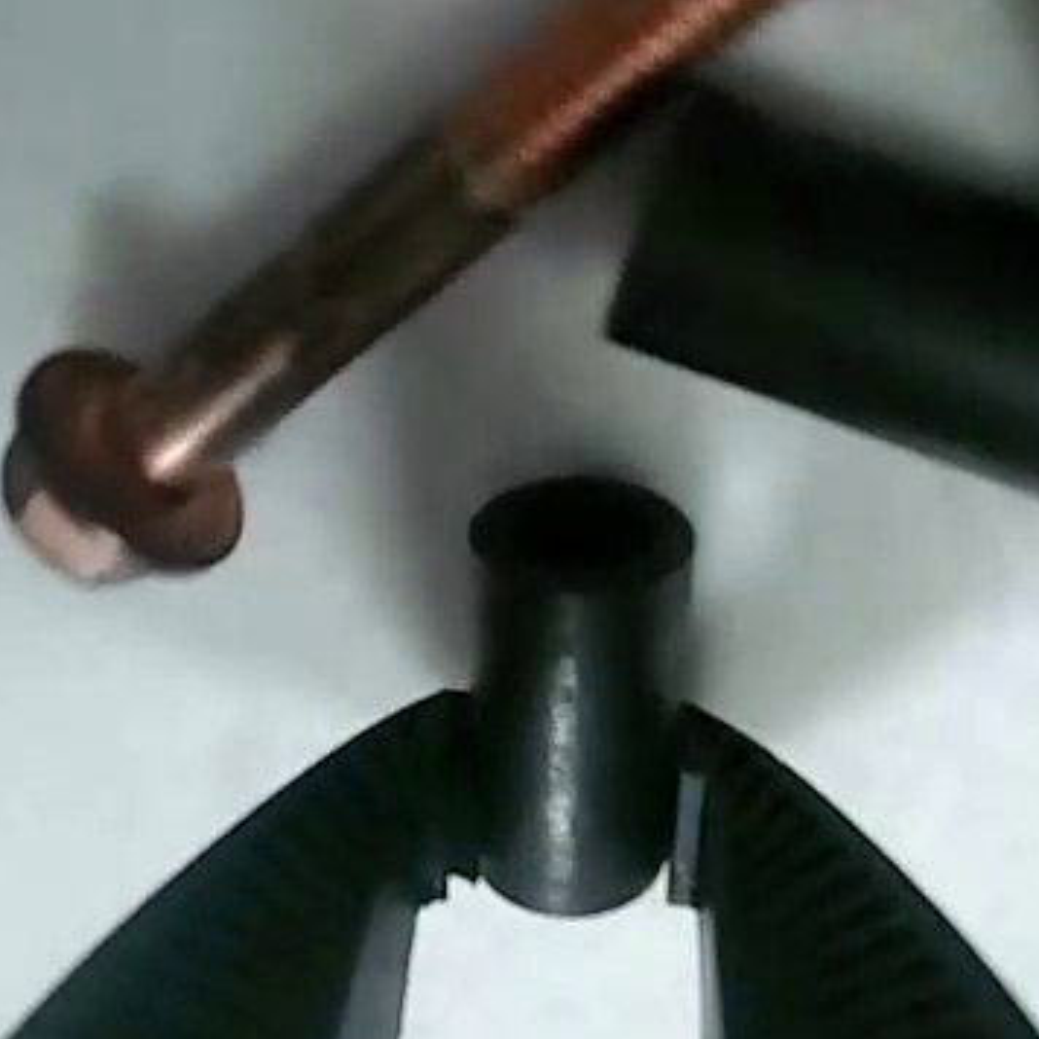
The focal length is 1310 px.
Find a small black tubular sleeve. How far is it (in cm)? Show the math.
Location: (579, 643)
Edges: (474, 696), (678, 696)
Span in pixels = 678 - 474 = 204 px
Physical span: about 1.7 cm
Depth = focal length * physical span / span in pixels = 1310 * 1.7 / 204 = 10.9 cm
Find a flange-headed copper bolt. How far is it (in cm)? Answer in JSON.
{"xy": [436, 176], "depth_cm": 8.9}
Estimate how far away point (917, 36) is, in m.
0.086
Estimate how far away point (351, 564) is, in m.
0.117
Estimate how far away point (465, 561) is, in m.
0.115
